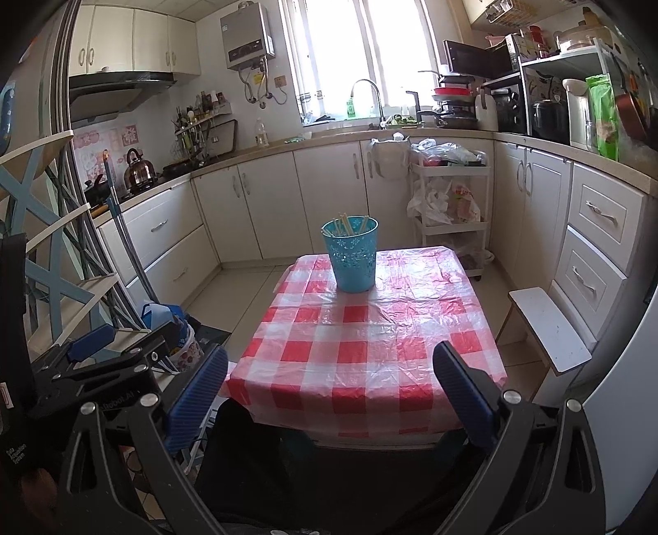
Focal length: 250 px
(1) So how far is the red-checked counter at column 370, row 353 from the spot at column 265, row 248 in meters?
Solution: 1.336
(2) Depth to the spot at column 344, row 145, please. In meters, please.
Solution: 1.205
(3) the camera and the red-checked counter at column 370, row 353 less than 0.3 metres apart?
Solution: no
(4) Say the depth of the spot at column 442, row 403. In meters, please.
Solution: 0.340
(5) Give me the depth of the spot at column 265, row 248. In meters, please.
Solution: 1.643
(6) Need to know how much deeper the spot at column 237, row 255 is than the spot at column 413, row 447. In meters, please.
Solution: 1.096
